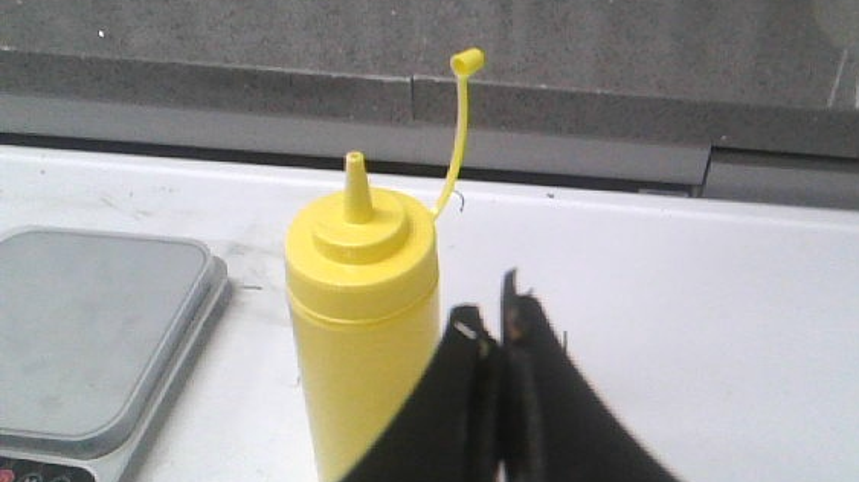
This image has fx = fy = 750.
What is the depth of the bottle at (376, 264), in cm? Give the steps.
Actual span ≈ 6.0 cm
Opposite edges: (286, 250), (438, 275)
Span in pixels = sqrt((438 - 286)^2 + (275 - 250)^2) = 154 px
Distance = focal length * actual span / span in pixels = 750 * 6.0 / 154 = 29.2 cm
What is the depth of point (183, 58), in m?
0.549
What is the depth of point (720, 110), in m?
0.524
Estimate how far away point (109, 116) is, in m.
0.594
